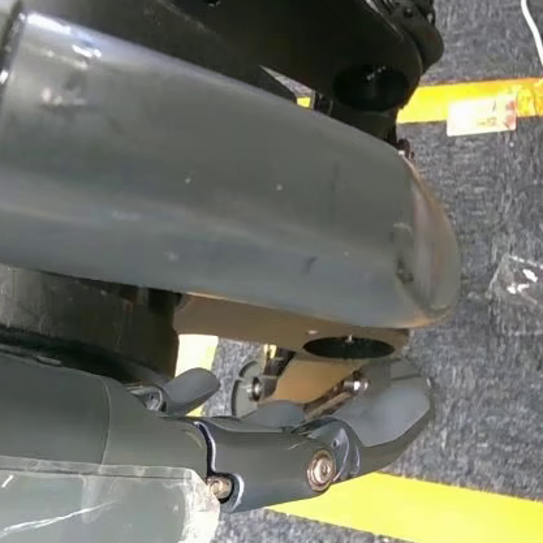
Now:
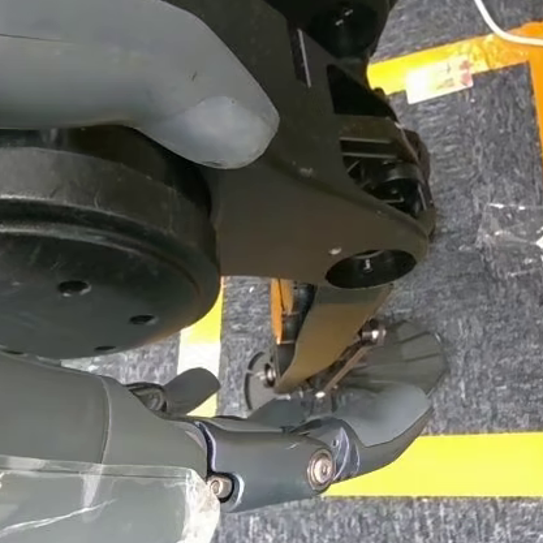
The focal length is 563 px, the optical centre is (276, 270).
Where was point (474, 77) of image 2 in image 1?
[518, 120]
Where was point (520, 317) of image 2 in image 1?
[515, 377]
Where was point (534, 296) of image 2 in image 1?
[534, 359]
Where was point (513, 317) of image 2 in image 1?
[508, 376]
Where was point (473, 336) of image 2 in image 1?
[464, 387]
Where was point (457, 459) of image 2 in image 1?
[425, 506]
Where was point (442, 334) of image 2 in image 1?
[434, 378]
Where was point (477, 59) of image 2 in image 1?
[525, 102]
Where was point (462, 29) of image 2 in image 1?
[517, 67]
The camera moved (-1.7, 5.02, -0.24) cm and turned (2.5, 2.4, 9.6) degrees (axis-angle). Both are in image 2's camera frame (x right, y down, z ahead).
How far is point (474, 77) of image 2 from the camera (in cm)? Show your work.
Match in image 1: (518, 120)
Lens distortion: small
Corrected for the turn = (518, 120) rotated by (-2.5, -2.4, -9.6) degrees = (463, 113)
Parallax in y = 113 − 77 = 36 px
Pixels from centre = 113 − 270 = -157 px
Depth = (focal length × move down − pixels from centre × move ahead) ÷ parallax = (563 × 5.02 − (-157) × (-0.24)) ÷ 36 = (2826.26 − 37.68) ÷ 36 = 2788.58 ÷ 36 = 77.5 cm
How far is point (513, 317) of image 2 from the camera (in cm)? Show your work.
Match in image 1: (508, 376)
Lens distortion: small
Corrected for the turn = (508, 376) rotated by (-2.5, -2.4, -9.6) degrees = (499, 362)
Parallax in y = 362 − 317 = 45 px
Pixels from centre = 362 − 270 = 92 px
Depth = (focal length × move down − pixels from centre × move ahead) ÷ parallax = (563 × 5.02 − 92 × (-0.24)) ÷ 45 = (2826.26 − (-22.08)) ÷ 45 = 2848.34 ÷ 45 = 63.3 cm
